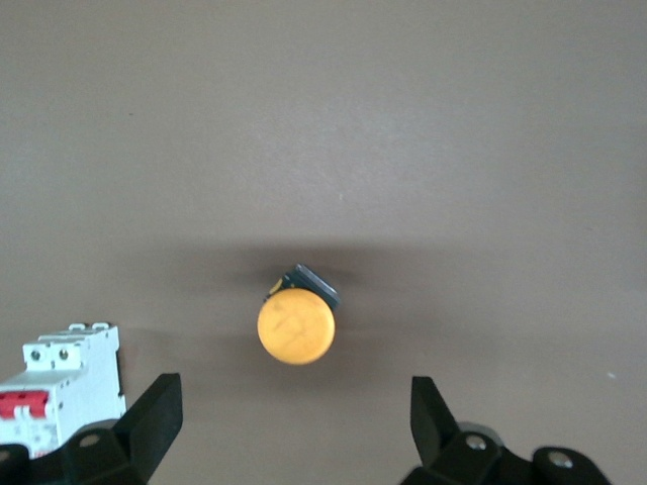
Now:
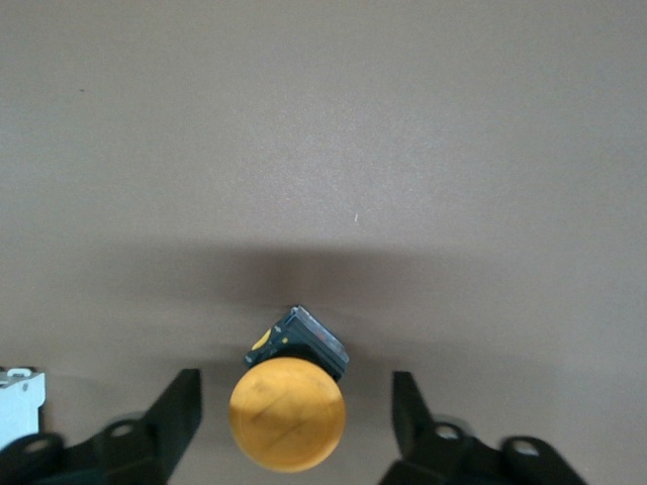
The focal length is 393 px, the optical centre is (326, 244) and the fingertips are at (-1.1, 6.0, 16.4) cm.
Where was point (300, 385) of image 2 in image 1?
[303, 305]
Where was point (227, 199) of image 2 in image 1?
[244, 189]
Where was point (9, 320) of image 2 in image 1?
[88, 289]
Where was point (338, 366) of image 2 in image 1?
[332, 302]
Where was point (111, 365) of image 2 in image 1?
[165, 319]
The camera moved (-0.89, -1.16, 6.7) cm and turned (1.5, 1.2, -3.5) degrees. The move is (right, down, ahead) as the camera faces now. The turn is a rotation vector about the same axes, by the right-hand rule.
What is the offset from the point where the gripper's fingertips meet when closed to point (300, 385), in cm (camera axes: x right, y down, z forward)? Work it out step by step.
Match in image 1: (303, 305)
Lens distortion: small
Corrected for the turn = (303, 305) rotated by (-1.5, -1.2, 3.5) degrees = (291, 314)
Shift in y = 314 − 385 = -71 px
Pixels from centre = 314 − 244 = 70 px
Depth = (focal length × move down − pixels from centre × move ahead) ÷ shift = (393 × (-1.16) − 70 × 6.7) ÷ (-71) = (-455.88 − 469) ÷ (-71) = -924.88 ÷ (-71) = 13.0 cm
Right of the camera = (x − centre x) × depth ÷ focal length = (300 − 326) × 13.0 ÷ 393 = -0.9 cm
Down from the camera = (y − centre y) × depth ÷ focal length = (385 − 244) × 13.0 ÷ 393 = 4.7 cm
Offset = (right, down, depth) − fingertips = (-0.9, 4.7, 13.0) − (-1.1, 6.0, 16.4) = (0.2, -1.3, -3.4) cm
Between the fingers? maybe
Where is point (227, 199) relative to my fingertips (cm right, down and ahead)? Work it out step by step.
Match in image 1: (244, 189)
Lens distortion: small
Corrected for the turn = (244, 189) rotated by (-1.5, -1.2, 3.5) degrees = (239, 194)
Shift in x = 239 − 227 = 12 px
Pixels from centre = 239 − 326 = -87 px
Depth = (focal length × move right − pixels from centre × move ahead) ÷ shift = (393 × (-0.89) − (-87) × 6.7) ÷ 12 = (-349.77 − (-582.9)) ÷ 12 = 233.13 ÷ 12 = 19.4 cm
Right of the camera = (x − centre x) × depth ÷ focal length = (227 − 326) × 19.4 ÷ 393 = -4.9 cm
Down from the camera = (y − centre y) × depth ÷ focal length = (199 − 244) × 19.4 ÷ 393 = -2.2 cm
Offset = (right, down, depth) − fingertips = (-4.9, -2.2, 19.4) − (-1.1, 6.0, 16.4) = (-3.8, -8.2, 3.0) cm
Between the fingers? no
